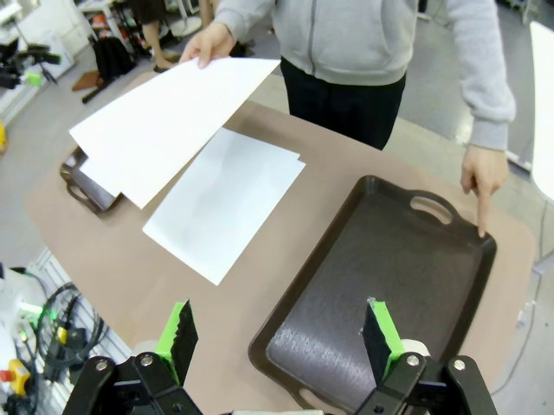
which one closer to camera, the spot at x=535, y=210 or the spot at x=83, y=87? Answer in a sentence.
In this photo, of the spot at x=535, y=210 and the spot at x=83, y=87, the one closer to the camera is the spot at x=535, y=210.

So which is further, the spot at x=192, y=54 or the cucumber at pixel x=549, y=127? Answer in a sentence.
I can't answer that: there isn't a cucumber in the photo.

